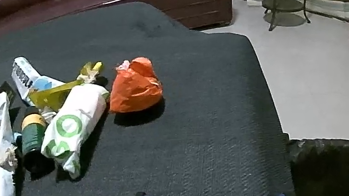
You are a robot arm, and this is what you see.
In this image, the depth of the orange bag located at x=137, y=89 is roughly 20 cm.
The orange bag located at x=137, y=89 is approximately 4 cm in width.
The z-distance from the camera to the plant stand located at x=286, y=5 is 166 cm.
